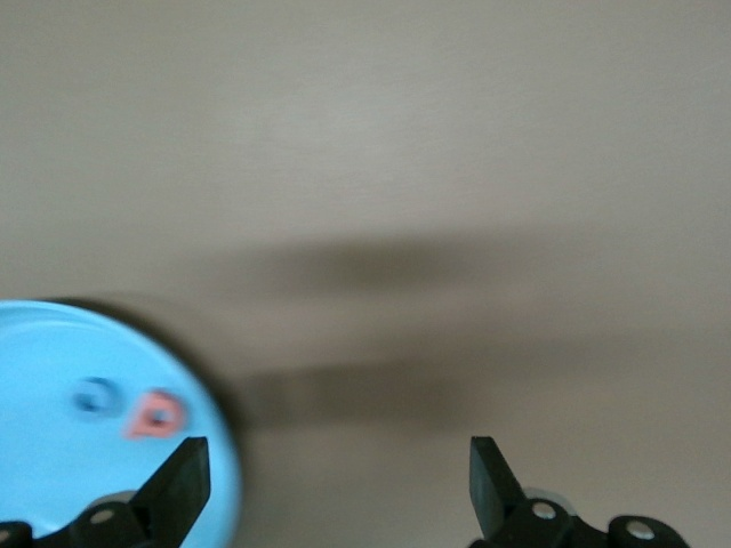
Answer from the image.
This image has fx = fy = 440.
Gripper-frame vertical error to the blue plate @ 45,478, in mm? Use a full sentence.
The up/down offset of the blue plate @ 45,478 from the tool axis, in gripper coordinates, is 61 mm down.
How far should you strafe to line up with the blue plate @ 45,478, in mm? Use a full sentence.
The arm's lateral step to align the jaws with the blue plate @ 45,478 is 177 mm to the left.
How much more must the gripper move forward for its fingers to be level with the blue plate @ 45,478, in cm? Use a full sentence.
The forward offset of the blue plate @ 45,478 from the gripper's fingertips along the gripper's pointing direction is 8.4 cm.
